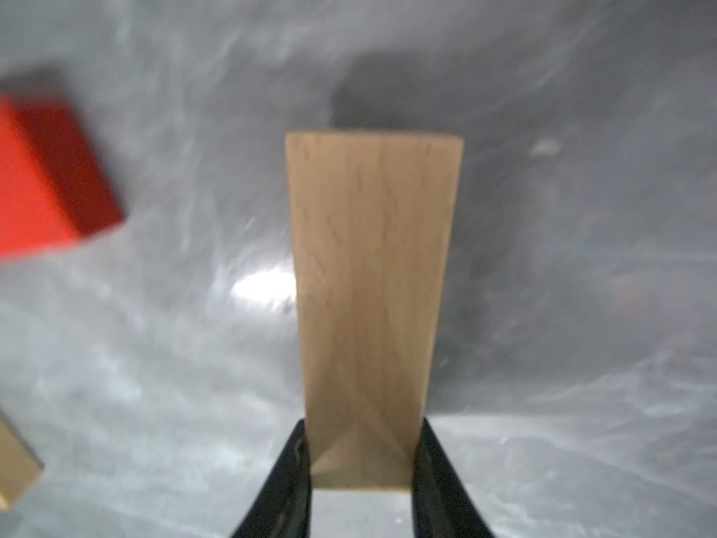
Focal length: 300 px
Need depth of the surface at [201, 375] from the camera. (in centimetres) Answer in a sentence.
Relative to the camera, the surface at [201, 375] sits at a depth of 10.2 centimetres.
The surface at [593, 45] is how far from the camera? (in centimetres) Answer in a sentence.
The z-distance from the camera to the surface at [593, 45] is 6.1 centimetres.
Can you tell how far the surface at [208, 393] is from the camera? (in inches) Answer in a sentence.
The range from the camera to the surface at [208, 393] is 4.2 inches.
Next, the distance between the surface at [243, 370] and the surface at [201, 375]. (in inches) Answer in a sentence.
As the crow flies, the surface at [243, 370] to the surface at [201, 375] is 0.6 inches.
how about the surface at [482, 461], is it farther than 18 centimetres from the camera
nope
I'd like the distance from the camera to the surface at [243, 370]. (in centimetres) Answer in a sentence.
The estimated depth of the surface at [243, 370] from the camera is 10.1 centimetres.
